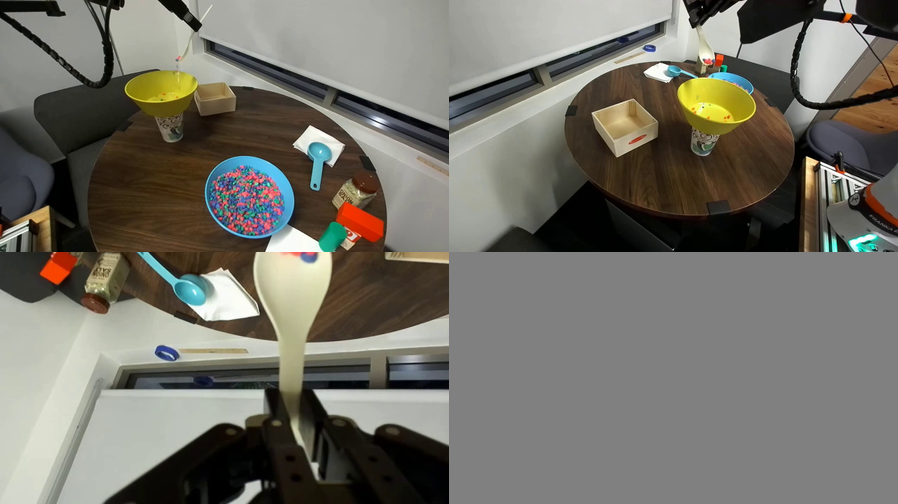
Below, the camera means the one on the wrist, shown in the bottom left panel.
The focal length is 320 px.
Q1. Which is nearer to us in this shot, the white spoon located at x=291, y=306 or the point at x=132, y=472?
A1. the white spoon located at x=291, y=306

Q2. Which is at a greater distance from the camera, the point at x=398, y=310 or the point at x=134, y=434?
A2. the point at x=134, y=434

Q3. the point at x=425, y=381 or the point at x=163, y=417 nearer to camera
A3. the point at x=425, y=381

